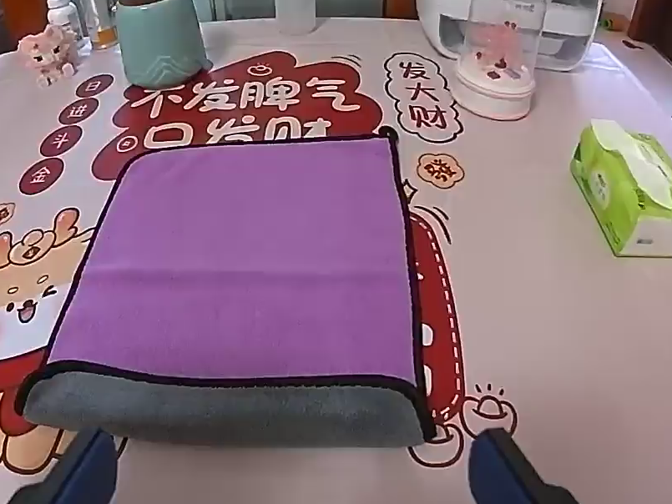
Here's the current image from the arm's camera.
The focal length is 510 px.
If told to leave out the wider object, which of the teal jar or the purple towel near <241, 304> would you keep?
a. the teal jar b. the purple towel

a

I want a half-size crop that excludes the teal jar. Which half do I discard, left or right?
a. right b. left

b

